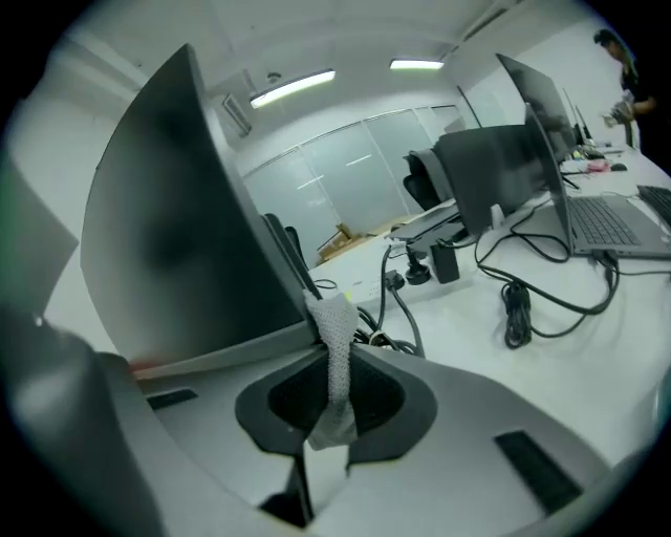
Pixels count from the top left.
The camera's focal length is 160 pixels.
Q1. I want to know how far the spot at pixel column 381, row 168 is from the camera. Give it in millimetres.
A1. I'd estimate 2441 millimetres.

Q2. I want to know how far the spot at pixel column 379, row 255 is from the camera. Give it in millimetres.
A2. I'd estimate 593 millimetres.

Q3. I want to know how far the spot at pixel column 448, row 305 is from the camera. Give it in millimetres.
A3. I'd estimate 201 millimetres.

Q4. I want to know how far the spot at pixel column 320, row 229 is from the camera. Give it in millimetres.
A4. I'd estimate 2571 millimetres.

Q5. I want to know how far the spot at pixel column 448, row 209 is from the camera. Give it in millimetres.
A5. I'd estimate 599 millimetres.

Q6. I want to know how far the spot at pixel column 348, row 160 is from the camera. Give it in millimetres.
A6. I'd estimate 2367 millimetres.

